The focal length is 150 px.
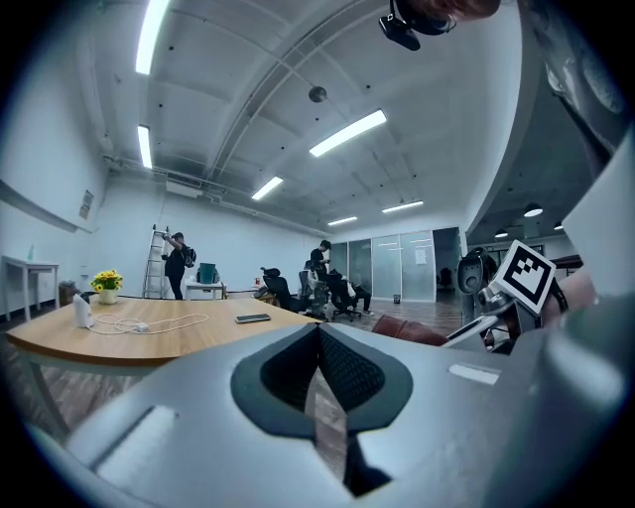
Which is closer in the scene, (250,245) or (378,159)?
(378,159)

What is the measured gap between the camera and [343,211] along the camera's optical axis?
628.3cm

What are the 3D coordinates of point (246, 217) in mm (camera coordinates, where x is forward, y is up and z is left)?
(4637, 1110, 2281)

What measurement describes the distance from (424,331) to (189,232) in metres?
4.826

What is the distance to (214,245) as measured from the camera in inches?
150.72

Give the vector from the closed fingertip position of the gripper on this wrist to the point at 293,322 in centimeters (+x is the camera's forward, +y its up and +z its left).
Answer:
(55.1, -28.4, 11.4)

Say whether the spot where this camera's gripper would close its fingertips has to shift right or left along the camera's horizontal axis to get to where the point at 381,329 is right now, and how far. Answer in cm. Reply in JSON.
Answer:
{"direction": "right", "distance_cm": 8.2}

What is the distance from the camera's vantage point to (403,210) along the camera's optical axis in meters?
4.906

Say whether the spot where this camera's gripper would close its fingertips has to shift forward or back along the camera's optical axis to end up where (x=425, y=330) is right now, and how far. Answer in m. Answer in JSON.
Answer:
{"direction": "forward", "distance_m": 0.043}

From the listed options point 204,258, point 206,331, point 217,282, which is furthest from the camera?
point 204,258

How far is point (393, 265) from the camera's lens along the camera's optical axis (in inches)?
194.88

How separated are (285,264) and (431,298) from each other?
5076mm

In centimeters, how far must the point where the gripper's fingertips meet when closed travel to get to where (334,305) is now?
303.9

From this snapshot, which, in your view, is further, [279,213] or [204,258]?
[279,213]

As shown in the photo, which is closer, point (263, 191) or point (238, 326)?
point (238, 326)

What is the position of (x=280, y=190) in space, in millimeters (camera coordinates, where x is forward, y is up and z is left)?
(4890, 2083, 1219)

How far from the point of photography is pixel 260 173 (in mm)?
3841

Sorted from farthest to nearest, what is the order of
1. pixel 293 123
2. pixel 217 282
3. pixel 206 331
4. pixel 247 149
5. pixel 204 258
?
pixel 204 258, pixel 247 149, pixel 293 123, pixel 217 282, pixel 206 331

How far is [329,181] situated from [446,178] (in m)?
3.800

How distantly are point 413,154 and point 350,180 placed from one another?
6.200 feet

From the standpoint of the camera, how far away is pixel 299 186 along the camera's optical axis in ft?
15.236

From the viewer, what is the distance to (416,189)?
4255 mm

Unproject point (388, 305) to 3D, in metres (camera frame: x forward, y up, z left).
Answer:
(4.111, -1.620, -2.184)

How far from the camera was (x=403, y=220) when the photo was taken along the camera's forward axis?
16.037ft

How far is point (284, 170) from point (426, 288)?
18.269 ft

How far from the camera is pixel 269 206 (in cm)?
486.7

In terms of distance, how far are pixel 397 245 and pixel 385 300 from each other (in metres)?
1.986
